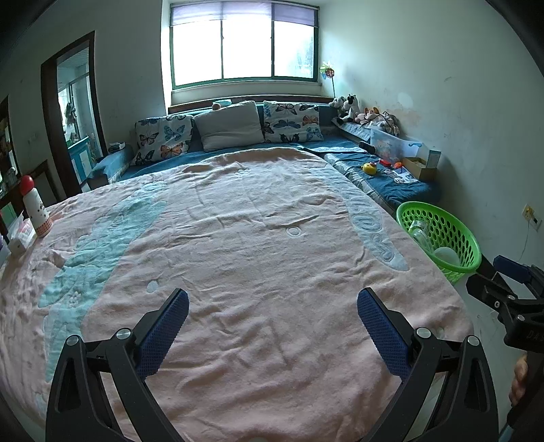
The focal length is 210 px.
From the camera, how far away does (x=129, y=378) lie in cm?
4.1

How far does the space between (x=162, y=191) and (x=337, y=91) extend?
8.698ft

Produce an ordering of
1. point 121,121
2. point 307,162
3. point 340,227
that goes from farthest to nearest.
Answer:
point 121,121, point 307,162, point 340,227

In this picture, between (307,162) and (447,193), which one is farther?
(447,193)

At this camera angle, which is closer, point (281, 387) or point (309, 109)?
point (281, 387)

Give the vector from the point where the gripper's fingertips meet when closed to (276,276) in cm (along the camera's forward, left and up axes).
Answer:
(14.1, -0.7, -2.4)

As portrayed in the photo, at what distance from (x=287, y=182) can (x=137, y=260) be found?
14.24 inches

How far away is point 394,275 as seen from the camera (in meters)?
0.266

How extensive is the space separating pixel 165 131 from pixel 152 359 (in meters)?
2.004

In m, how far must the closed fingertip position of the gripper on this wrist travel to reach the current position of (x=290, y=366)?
0.113

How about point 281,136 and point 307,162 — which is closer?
point 307,162

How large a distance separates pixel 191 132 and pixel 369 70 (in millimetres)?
1953

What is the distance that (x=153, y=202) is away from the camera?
429 mm

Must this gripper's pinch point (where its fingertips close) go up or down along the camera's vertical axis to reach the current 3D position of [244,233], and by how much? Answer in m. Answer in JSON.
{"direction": "up", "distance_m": 0.031}

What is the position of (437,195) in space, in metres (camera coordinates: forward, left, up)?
(1.222, -1.269, 0.279)

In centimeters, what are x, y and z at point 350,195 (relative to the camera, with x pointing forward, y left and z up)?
(44.3, -17.6, 8.1)

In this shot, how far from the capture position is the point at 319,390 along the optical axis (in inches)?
6.13

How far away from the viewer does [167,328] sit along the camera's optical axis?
8.4 cm

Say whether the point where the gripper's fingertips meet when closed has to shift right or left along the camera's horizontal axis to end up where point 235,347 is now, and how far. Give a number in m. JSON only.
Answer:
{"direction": "left", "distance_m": 0.038}

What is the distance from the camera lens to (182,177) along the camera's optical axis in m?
0.518

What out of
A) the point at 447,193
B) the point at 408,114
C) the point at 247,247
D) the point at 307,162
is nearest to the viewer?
the point at 247,247

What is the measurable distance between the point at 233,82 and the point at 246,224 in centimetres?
265.4

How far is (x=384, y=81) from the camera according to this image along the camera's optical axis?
1.450 metres

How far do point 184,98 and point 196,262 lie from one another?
2.660 metres

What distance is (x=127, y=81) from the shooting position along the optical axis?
1.295 m

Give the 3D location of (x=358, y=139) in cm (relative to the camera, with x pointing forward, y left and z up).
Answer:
(182.2, -86.8, 92.2)

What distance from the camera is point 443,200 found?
1.265 m
